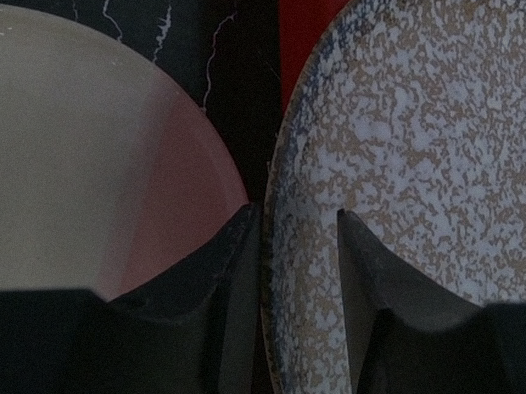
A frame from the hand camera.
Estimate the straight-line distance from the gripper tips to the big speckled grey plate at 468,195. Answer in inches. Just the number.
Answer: 3.8
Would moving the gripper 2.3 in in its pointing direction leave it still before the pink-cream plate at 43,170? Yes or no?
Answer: No
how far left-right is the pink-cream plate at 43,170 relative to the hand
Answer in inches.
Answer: left by 4.3
